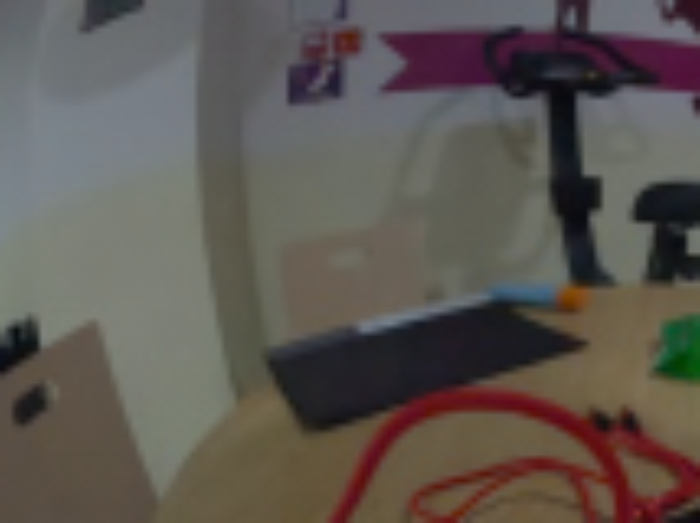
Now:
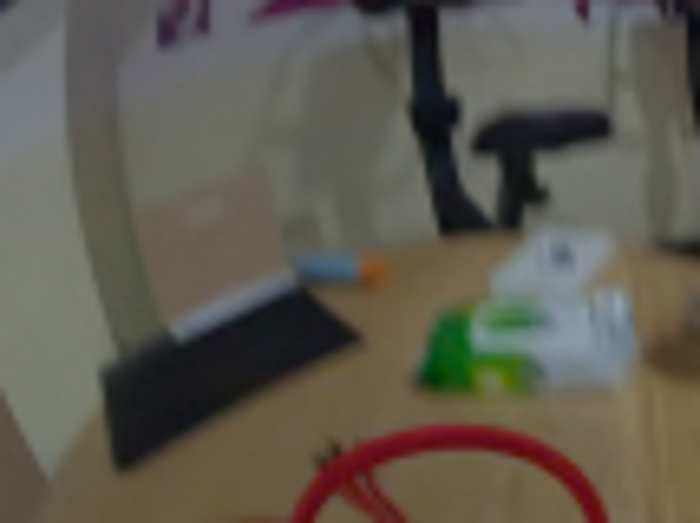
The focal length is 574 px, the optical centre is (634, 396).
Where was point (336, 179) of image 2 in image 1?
[468, 256]
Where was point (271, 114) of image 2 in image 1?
[404, 183]
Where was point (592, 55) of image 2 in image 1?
out of view
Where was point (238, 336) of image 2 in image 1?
[442, 333]
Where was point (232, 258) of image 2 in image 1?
[375, 307]
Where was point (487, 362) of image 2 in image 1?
out of view
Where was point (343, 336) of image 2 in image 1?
[562, 339]
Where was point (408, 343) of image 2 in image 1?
[633, 347]
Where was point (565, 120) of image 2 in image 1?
out of view
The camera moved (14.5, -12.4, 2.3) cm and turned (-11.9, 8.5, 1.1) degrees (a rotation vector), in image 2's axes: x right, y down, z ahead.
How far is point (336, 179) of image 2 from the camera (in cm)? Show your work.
Match in image 1: (468, 256)
Lens distortion: too large to triangulate
Depth ≈ 169.9 cm
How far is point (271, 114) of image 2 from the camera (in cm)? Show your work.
Match in image 1: (404, 183)
Lens distortion: too large to triangulate
Depth ≈ 142.4 cm
